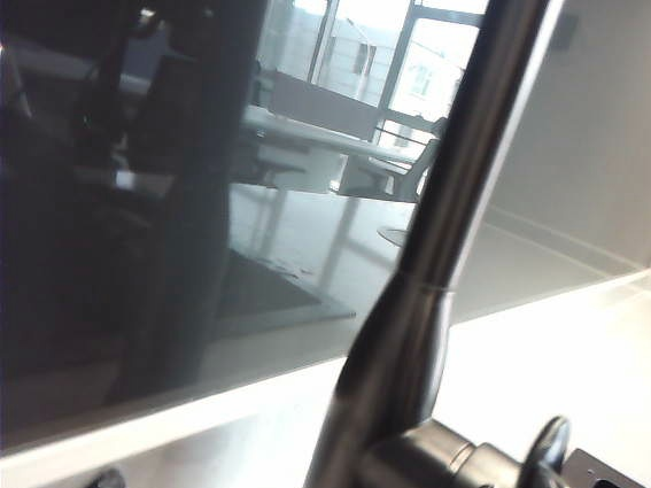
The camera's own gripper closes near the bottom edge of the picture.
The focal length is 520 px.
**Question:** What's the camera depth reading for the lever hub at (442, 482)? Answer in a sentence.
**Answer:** The lever hub at (442, 482) lies at roughly 182 millimeters from the camera.

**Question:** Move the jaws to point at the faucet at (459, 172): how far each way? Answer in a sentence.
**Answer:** To center the faucet at (459, 172) on the tool axis, the gripper moves 37 millimeters to the right and 24 millimeters up.

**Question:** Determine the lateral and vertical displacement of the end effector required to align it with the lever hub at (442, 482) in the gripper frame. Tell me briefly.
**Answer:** It's 31 millimeters to the right and 72 millimeters down.

